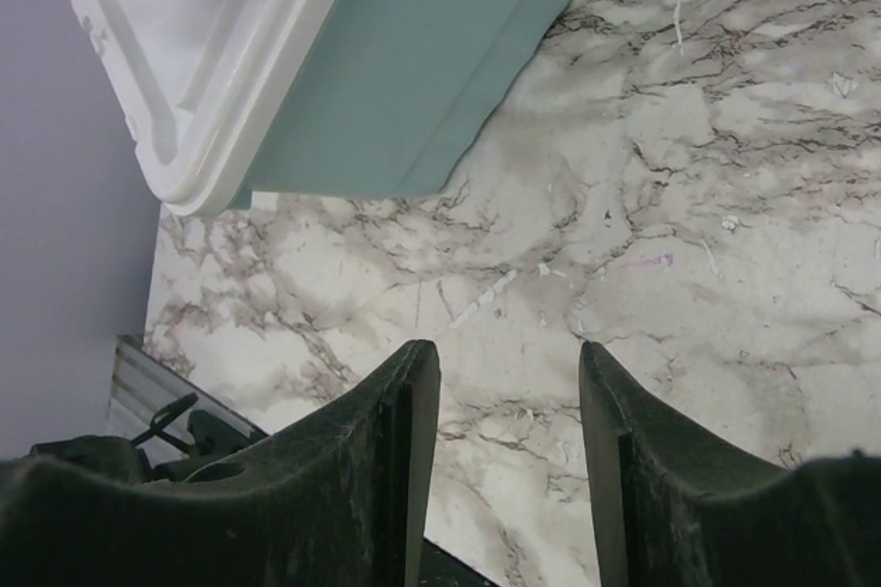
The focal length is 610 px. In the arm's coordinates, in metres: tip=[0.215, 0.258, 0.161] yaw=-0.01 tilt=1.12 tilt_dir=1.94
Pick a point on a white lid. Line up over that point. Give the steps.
White lid: pixel (203, 41)
Spot straight below the gripper: (723, 350)
Error right in the image: about -0.140 m
Error up in the image: about 0.122 m
Image right, in the arm's axes = (cos(yaw), sin(yaw)) = (cos(-0.01), sin(-0.01)) = (1.000, -0.010)
Image up, in the arm's axes = (-sin(yaw), cos(yaw)) = (0.010, 1.000)
Move = error right * image right + error up * image up = -0.140 * (1.000, -0.010) + 0.122 * (0.010, 1.000) = (-0.139, 0.123) m
New position = tip + move = (0.215, 0.258) + (-0.139, 0.123) = (0.076, 0.381) m
Distance to move = sqrt((-0.139)^2 + 0.123^2) = 0.186 m
Already lined up (within 0.02 m)? 0.186 >= 0.02, so no
